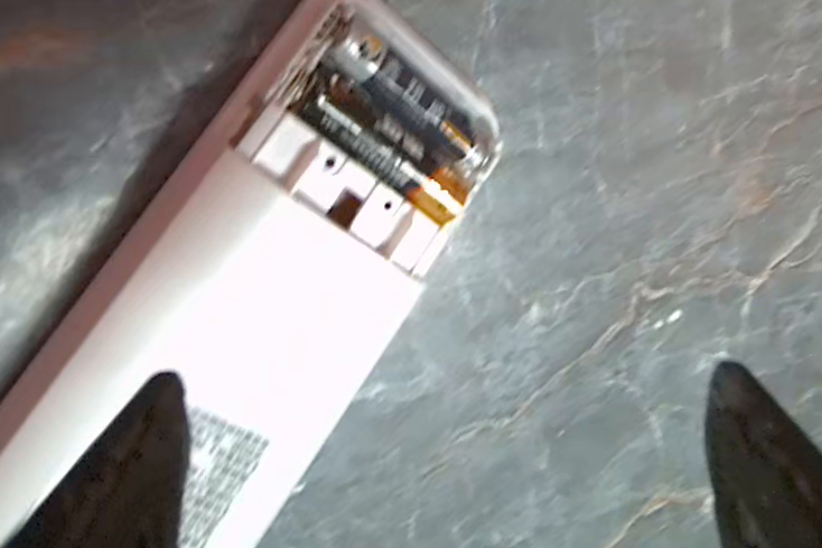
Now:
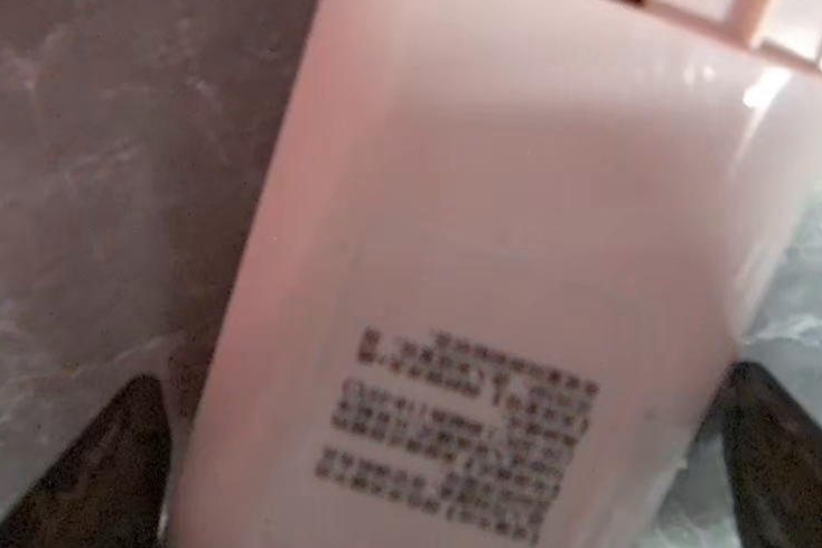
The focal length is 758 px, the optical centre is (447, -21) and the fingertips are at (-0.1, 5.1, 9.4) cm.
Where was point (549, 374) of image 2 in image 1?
[246, 434]
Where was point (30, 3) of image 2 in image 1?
out of view
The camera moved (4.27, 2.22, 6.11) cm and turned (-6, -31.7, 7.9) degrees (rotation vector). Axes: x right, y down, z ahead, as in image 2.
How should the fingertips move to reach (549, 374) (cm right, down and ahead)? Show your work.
Match in image 1: (246, 434)
Lens distortion: small
Corrected for the turn = (246, 434) rotated by (6, 31.7, -7.9) degrees = (734, 336)
Parallax in x = 734 - 549 = 185 px
Pixels from centre = 734 - 447 = 287 px
Depth = (focal length * move right - pixels from centre * move ahead) / parallax = (758 * 4.27 - 287 * 6.11) / 185 = (3236.66 - 1753.57) / 185 = 1483.09 / 185 = 8.0 cm
Right of the camera ≈ 1.1 cm
Down from the camera ≈ 3.9 cm
From the fingertips = (right, down, depth) - fingertips = (1.1, 3.9, 8.0) - (-0.1, 5.1, 9.4) = (1.2, -1.2, -1.4) cm
Between the fingers? maybe
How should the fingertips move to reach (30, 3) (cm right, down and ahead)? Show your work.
Match in image 1: out of view, so can't triangulate
Depth ≈ 8.9 cm
Right of the camera = (x - centre x) * depth / focal length = (30 - 447) * 8.9 / 758 = -4.9 cm
Down from the camera = (y - centre y) * depth / focal length = (3 - (-21)) * 8.9 / 758 = 0.3 cm
From the fingertips = (right, down, depth) - fingertips = (-4.9, 0.3, 8.9) - (-0.1, 5.1, 9.4) = (-4.8, -4.8, -0.5) cm
Between the fingers? no
